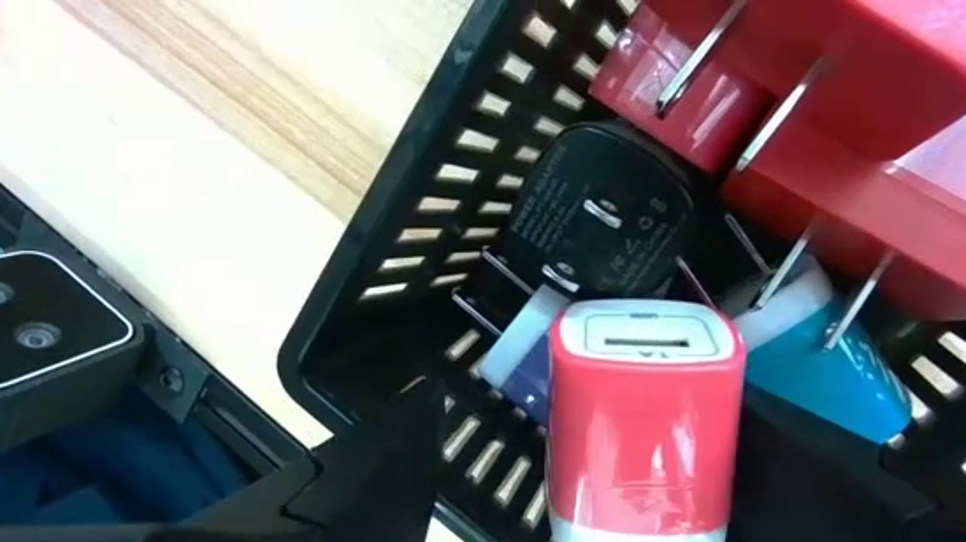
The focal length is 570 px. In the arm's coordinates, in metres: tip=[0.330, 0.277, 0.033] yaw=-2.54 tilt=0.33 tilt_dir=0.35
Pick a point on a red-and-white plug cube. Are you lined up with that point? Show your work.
Red-and-white plug cube: pixel (647, 427)
Going straight down, the gripper lands at: (594, 412)
Gap right in the image ≈ 0.012 m
Gap up in the image ≈ 0.011 m, after correcting for the viewing angle (in raw pixels, the point is below the landing spot)
Image right, in the arm's axes = (cos(yaw), sin(yaw)) = (cos(-2.54), sin(-2.54)) = (-0.824, -0.566)
Image up, in the arm's axes = (-sin(yaw), cos(yaw)) = (0.566, -0.824)
Move = gap right · image right + gap up · image up = 0.012 · (-0.824, -0.566) + 0.011 · (0.566, -0.824) = (-0.004, -0.016) m
Goal = tip + move = (0.330, 0.277) + (-0.004, -0.016) = (0.326, 0.261) m
Length of the move = √((-0.004)² + (-0.016)²) = 0.016 m
Lined up (within 0.02 m)? 0.016 < 0.02, so yes
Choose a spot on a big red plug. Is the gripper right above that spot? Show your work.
Big red plug: pixel (856, 121)
Going straight down, the gripper lands at: (594, 412)
Gap right in the image ≈ 0.037 m
Gap up in the image ≈ 0.052 m
Image right, in the arm's axes = (cos(yaw), sin(yaw)) = (cos(-2.54), sin(-2.54)) = (-0.824, -0.566)
Image up, in the arm's axes = (-sin(yaw), cos(yaw)) = (0.566, -0.824)
Move = gap right · image right + gap up · image up = 0.037 · (-0.824, -0.566) + 0.052 · (0.566, -0.824) = (-0.001, -0.064) m
Goal = tip + move = (0.330, 0.277) + (-0.001, -0.064) = (0.329, 0.213) m
Length of the move = √((-0.001)² + (-0.064)²) = 0.064 m
Lined up (within 0.02 m)? 0.064 ≥ 0.02, so no
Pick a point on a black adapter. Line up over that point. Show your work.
Black adapter: pixel (603, 221)
Going straight down, the gripper lands at: (594, 412)
Gap right in the image ≈ -0.001 m
Gap up in the image ≈ 0.036 m
Image right, in the arm's axes = (cos(yaw), sin(yaw)) = (cos(-2.54), sin(-2.54)) = (-0.824, -0.566)
Image up, in the arm's axes = (-sin(yaw), cos(yaw)) = (0.566, -0.824)
Move = gap right · image right + gap up · image up = -0.001 · (-0.824, -0.566) + 0.036 · (0.566, -0.824) = (0.021, -0.029) m
Goal = tip + move = (0.330, 0.277) + (0.021, -0.029) = (0.351, 0.248) m
Length of the move = √(0.021² + (-0.029)²) = 0.036 m
Already lined up (within 0.02 m)? 0.036 ≥ 0.02, so no
